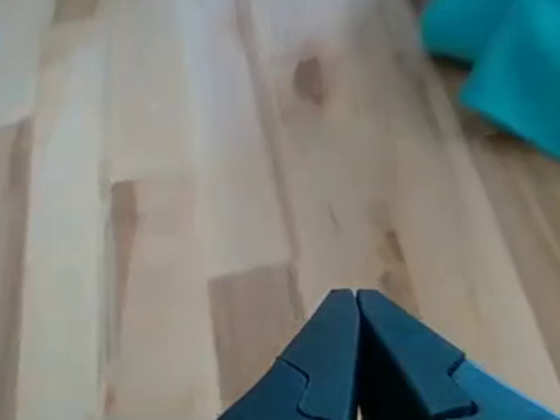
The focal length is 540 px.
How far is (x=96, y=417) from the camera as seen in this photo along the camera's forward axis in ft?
0.742

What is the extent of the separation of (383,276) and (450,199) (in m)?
0.049

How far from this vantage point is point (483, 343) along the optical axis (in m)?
0.214

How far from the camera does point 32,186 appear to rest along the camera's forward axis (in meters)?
0.289

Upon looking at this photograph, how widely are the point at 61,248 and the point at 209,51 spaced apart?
0.447 ft

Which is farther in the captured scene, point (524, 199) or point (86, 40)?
point (86, 40)

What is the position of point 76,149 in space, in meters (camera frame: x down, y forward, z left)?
(-0.032, 0.296, 0.108)

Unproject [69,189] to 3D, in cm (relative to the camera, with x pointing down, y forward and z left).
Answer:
(-1.0, 28.4, 10.7)

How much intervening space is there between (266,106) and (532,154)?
5.31 inches

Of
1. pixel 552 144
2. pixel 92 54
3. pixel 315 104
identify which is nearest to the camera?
pixel 552 144

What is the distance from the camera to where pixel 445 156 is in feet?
0.844

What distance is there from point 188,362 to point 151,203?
8.3 cm

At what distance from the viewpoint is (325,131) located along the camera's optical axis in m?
0.276

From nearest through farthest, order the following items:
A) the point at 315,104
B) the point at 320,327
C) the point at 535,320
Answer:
the point at 320,327 → the point at 535,320 → the point at 315,104

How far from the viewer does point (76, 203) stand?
27.9 cm

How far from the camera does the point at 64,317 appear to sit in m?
0.250

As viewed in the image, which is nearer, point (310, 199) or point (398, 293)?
point (398, 293)

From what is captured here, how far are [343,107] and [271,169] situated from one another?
5.1cm

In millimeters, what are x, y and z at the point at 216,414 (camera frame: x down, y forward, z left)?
(82, 219, 25)

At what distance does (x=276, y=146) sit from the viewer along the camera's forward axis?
0.905 feet

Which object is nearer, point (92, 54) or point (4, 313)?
point (4, 313)

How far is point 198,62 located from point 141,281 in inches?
5.20

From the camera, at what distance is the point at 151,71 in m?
0.315
